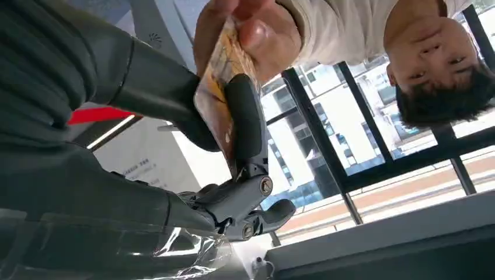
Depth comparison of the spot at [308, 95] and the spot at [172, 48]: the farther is the spot at [308, 95].
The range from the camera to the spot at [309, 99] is 358 cm.
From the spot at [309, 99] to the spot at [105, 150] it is 289 cm.
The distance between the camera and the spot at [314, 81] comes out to 357 cm.
